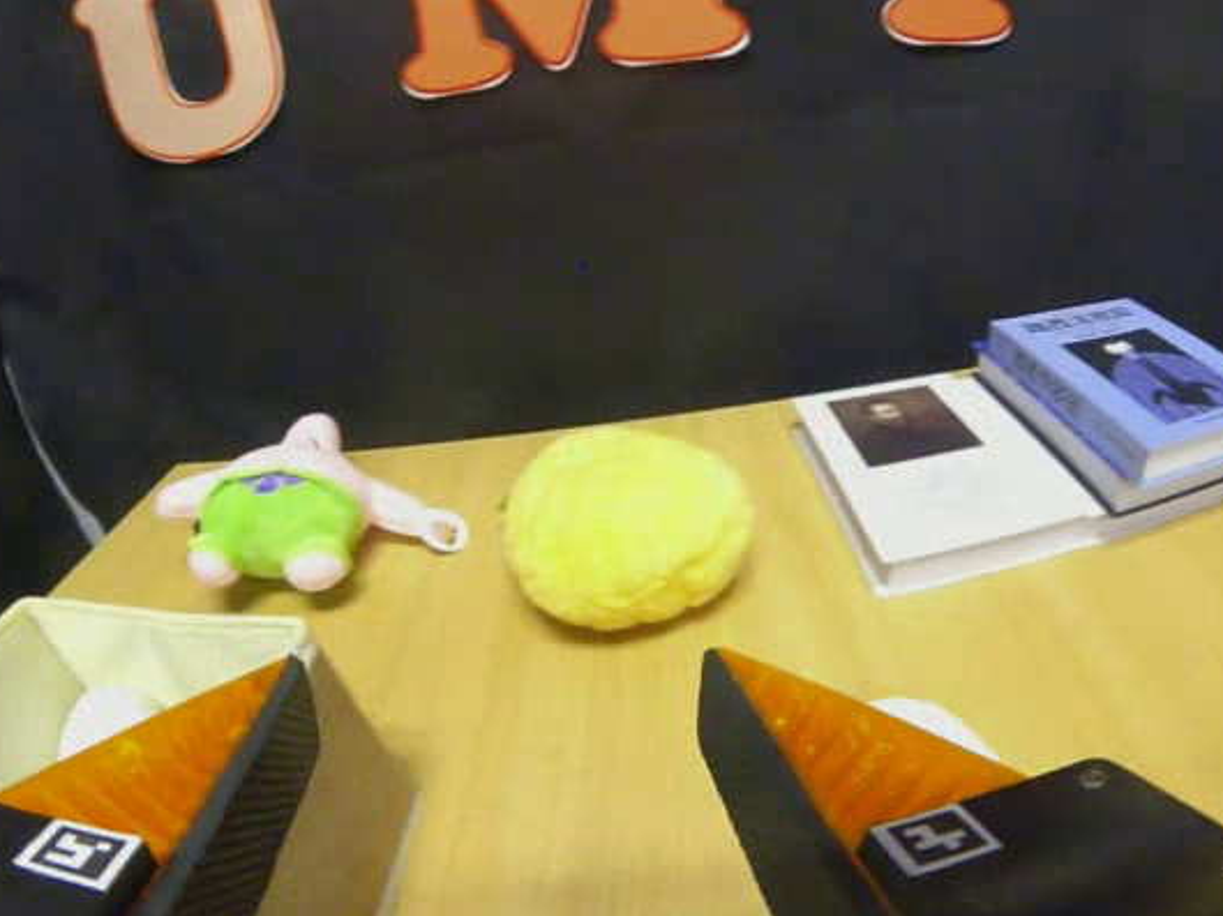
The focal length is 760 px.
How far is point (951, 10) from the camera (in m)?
0.606
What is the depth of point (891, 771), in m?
0.088
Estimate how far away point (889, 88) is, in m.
0.658
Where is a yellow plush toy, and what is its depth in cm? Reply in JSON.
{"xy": [631, 499], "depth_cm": 44.0}
